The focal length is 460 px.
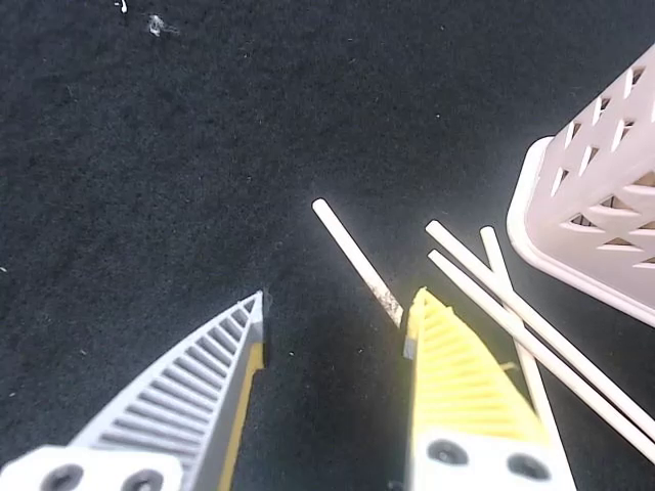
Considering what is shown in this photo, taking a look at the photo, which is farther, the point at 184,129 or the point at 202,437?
the point at 184,129

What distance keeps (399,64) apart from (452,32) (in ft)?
0.135

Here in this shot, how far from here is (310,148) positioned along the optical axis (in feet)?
0.657

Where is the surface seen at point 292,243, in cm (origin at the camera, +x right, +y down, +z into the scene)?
(-0.9, 0.2, 18.3)

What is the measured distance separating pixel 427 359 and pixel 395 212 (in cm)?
10.0

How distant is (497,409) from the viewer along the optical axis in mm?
89

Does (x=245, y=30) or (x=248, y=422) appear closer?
(x=248, y=422)

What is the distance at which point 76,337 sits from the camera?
155 mm

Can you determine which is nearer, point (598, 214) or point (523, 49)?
point (598, 214)

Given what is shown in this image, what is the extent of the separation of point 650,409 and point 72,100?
25.9 centimetres

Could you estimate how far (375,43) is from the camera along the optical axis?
0.230 meters

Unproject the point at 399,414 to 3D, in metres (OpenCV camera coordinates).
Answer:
(0.030, 0.063, 0.167)

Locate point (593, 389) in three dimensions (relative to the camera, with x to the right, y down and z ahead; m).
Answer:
(0.105, 0.057, 0.178)

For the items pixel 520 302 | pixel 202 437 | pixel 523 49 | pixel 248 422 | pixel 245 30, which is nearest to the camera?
pixel 202 437

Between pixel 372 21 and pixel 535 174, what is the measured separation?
4.32 inches

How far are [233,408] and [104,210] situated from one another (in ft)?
0.341

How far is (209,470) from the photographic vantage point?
0.276ft

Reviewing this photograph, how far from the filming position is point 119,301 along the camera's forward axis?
0.532 feet

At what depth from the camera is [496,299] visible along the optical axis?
0.188m

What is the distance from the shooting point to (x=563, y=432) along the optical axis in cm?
17.5

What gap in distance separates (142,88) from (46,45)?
43mm

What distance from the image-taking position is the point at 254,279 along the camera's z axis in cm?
17.5

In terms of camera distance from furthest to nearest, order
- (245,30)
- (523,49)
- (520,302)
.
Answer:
(523,49) → (245,30) → (520,302)
